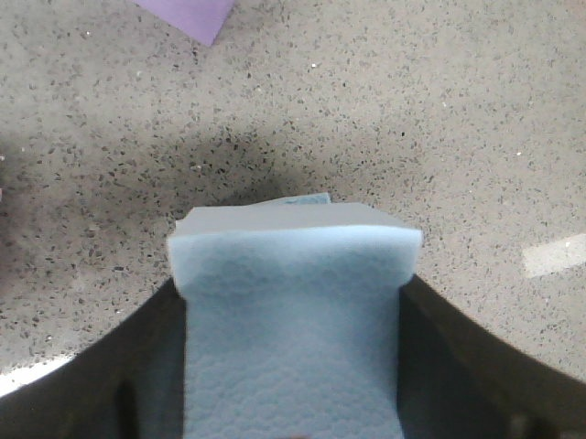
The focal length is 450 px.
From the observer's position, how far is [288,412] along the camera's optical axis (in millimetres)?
108

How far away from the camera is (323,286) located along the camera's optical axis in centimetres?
10.5

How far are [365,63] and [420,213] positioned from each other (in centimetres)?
9.4

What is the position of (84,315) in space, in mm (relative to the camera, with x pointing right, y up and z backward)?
(-97, -54, -210)

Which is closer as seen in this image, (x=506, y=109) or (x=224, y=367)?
(x=224, y=367)

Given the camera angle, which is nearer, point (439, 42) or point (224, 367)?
point (224, 367)

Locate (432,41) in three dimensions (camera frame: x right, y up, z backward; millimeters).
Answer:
(85, 97, -276)

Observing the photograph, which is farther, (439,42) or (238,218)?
(439,42)

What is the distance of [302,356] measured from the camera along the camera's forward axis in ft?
0.35

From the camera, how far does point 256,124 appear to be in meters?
0.24

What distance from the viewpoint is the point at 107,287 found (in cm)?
21.3

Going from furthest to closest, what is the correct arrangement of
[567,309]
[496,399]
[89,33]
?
[567,309] → [89,33] → [496,399]

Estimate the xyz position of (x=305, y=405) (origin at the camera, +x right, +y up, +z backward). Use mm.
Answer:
(3, -49, -108)

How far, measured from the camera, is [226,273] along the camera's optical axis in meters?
0.10

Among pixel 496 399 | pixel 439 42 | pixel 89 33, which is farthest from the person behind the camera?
pixel 439 42

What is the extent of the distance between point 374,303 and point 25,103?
0.610 ft

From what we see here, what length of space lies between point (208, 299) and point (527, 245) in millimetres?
255

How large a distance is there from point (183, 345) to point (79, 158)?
0.474ft

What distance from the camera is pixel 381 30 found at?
0.27 metres

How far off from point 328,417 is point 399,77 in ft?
0.69

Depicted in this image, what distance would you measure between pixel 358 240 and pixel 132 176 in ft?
0.49

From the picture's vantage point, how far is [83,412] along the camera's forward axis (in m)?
0.06

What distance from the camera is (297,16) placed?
0.25 metres
